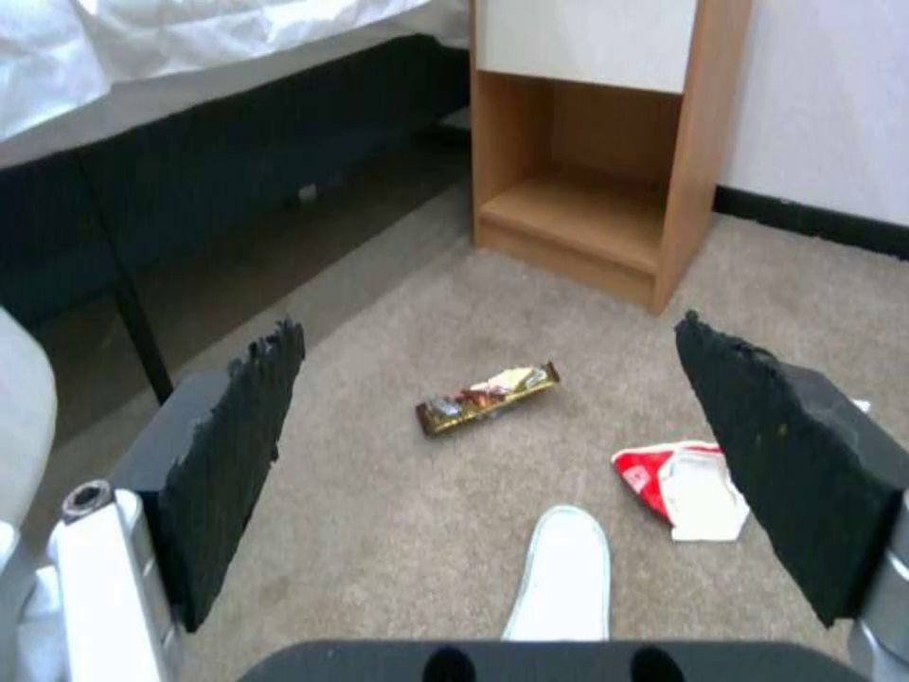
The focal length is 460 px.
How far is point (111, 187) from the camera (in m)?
0.54
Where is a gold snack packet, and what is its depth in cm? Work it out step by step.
Position in the image: (443, 413)
Opposite edges: (420, 421), (555, 371)
Size in the image = sqrt((555 - 420)^2 + (421 - 371)^2) = 144 px
Actual size: about 19.6 cm
Distance from the camera = focal length * actual size / size in the image = 460 * 19.6 / 144 = 62.6 cm
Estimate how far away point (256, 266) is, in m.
1.01
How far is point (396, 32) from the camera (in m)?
0.81
